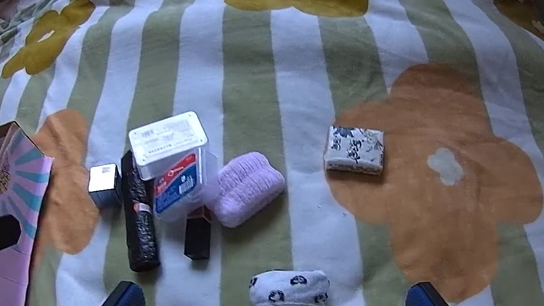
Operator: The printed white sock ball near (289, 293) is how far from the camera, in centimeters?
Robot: 24.7cm
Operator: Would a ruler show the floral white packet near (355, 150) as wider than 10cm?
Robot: No
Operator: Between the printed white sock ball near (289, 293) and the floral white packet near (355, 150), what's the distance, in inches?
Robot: 6.4in
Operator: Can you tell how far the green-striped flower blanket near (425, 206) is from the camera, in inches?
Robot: 11.3in
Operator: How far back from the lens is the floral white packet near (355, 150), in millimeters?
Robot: 316mm
